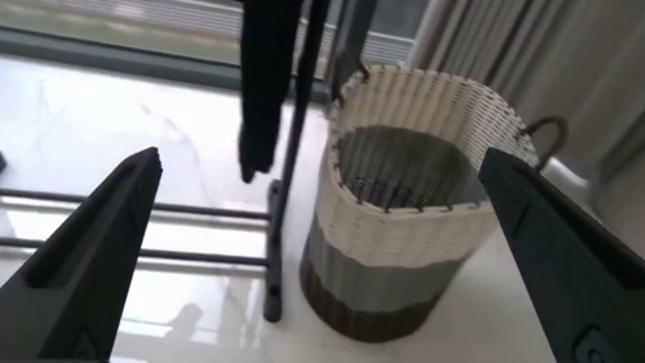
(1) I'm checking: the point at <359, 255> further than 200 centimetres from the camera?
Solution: no
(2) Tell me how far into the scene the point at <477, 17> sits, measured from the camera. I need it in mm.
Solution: I'd estimate 1342 millimetres.
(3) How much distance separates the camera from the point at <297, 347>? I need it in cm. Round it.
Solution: 99 centimetres, roughly.
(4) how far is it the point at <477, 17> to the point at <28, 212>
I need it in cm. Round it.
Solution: About 142 centimetres.
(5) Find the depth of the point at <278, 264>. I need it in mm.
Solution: About 1104 millimetres.
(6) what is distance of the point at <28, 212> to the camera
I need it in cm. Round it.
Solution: Roughly 107 centimetres.
